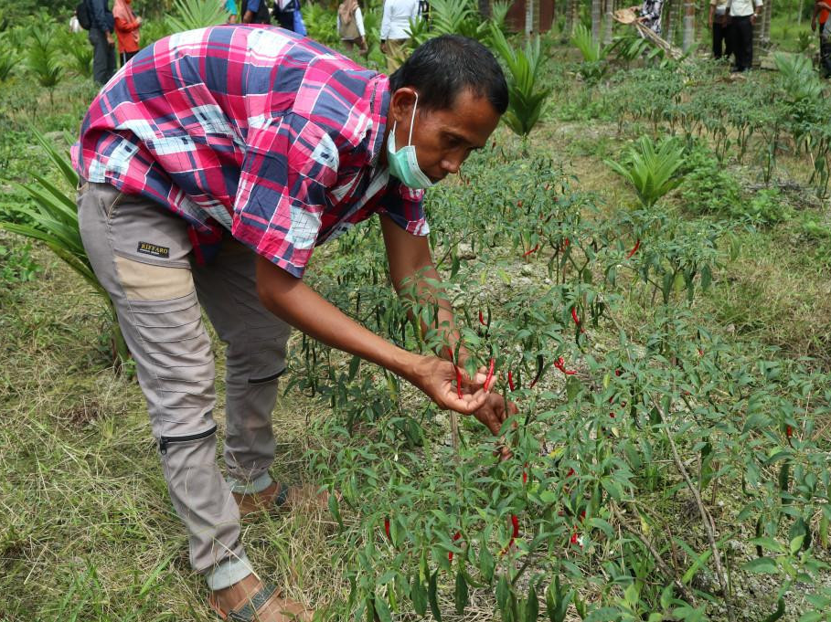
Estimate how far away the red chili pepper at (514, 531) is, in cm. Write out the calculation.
Endpoints: (512, 514), (510, 547)
Actual size ~ 6.1 cm
Size in the image = sqrt((512 - 510)**2 + (547 - 514)**2) = 33 px
Focal length ~ 800 px
Distance = focal length * actual size / size in the image = 800 * 6.1 / 33 = 147.9 cm
